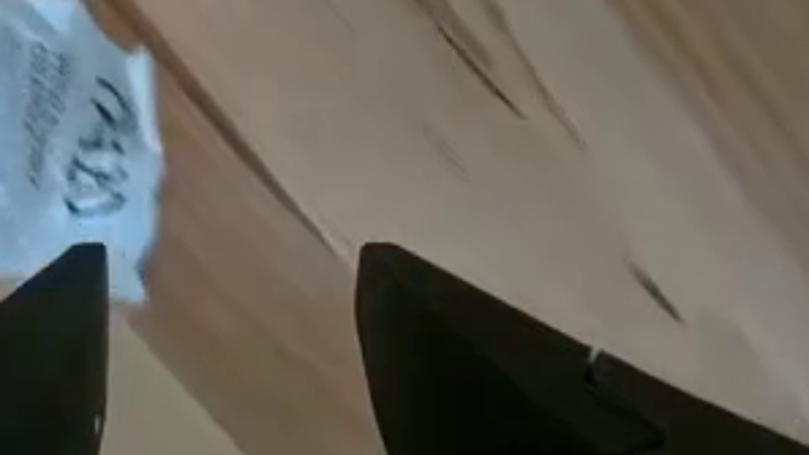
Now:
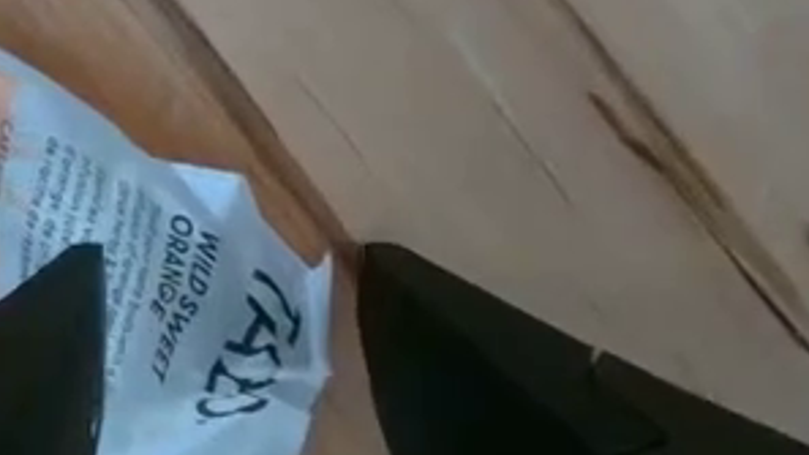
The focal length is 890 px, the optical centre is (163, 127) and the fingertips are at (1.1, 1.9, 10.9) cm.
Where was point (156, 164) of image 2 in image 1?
out of view
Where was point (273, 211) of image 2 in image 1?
[102, 20]
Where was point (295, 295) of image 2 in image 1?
[128, 92]
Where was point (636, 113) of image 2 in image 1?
out of view
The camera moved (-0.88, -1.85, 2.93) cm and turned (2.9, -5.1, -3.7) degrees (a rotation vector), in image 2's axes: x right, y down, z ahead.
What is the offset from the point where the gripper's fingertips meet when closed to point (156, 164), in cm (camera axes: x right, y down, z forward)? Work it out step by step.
Same point in image 1: out of view, so can't triangulate
Depth: about 11.7 cm
Right of the camera = (x - centre x) * depth / focal length = (156 - 163) * 11.7 / 890 = -0.1 cm
Down from the camera = (y - centre y) * depth / focal length = (164 - 127) * 11.7 / 890 = 0.5 cm
From the fingertips = (right, down, depth) - fingertips = (-0.1, 0.5, 11.7) - (1.1, 1.9, 10.9) = (-1.2, -1.4, 0.8) cm
Between the fingers? maybe
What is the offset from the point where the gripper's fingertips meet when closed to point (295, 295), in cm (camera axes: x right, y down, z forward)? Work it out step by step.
Same point in image 1: (128, 92)
Lens distortion: small
With the camera's turn undone = (128, 92) rotated by (-2.9, 5.1, 3.7) degrees = (208, 137)
Parallax in y = 137 - 295 = -158 px
Pixels from centre = 137 - 127 = 10 px
Depth = (focal length * move down - pixels from centre * move ahead) / parallax = (890 * (-1.85) - 10 * 2.93) / (-158) = (-1646.5 - 29.3) / (-158) = -1675.8 / (-158) = 10.6 cm
Right of the camera = (x - centre x) * depth / focal length = (295 - 163) * 10.6 / 890 = 1.6 cm
Down from the camera = (y - centre y) * depth / focal length = (295 - 127) * 10.6 / 890 = 2.0 cm
From the fingertips = (right, down, depth) - fingertips = (1.6, 2.0, 10.6) - (1.1, 1.9, 10.9) = (0.5, 0.1, -0.3) cm
Between the fingers? yes
